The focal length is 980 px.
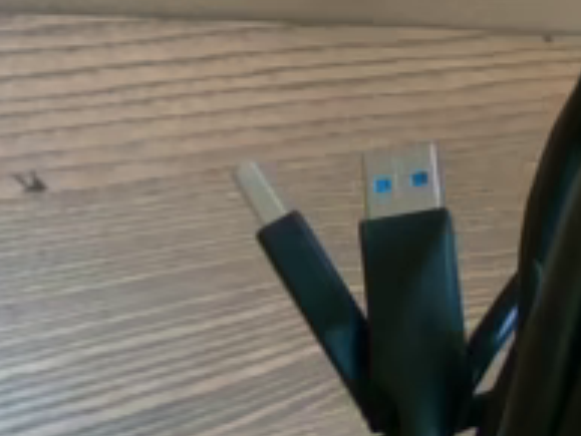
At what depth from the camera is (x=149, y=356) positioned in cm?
34.1

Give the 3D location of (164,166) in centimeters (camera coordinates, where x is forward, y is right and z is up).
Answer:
(38.5, -4.4, 1.8)

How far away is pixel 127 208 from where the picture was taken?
0.369m

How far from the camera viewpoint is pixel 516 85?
514 mm

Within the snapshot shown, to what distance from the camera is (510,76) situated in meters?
0.515

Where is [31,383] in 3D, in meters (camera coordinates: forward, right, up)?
(0.319, -0.078, -0.052)

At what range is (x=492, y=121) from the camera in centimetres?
48.9

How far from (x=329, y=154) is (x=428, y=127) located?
6.3 cm

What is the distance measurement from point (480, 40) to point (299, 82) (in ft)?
0.419

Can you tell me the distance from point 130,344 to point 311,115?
0.142 metres

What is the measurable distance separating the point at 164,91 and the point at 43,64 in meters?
0.044

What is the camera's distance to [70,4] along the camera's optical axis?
0.403 metres

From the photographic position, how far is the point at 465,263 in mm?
429

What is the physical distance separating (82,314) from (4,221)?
39 mm

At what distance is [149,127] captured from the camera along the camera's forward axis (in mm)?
393

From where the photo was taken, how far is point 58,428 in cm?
31.5

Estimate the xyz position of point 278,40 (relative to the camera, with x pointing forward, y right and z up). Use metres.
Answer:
(0.450, -0.003, 0.076)
